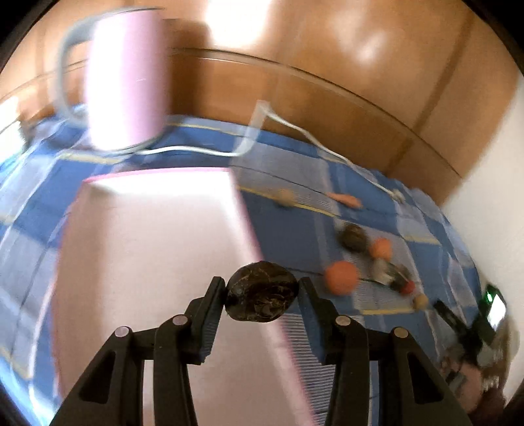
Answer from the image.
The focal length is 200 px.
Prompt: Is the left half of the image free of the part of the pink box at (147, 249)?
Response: No.

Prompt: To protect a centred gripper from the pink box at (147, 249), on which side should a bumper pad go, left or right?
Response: Left.

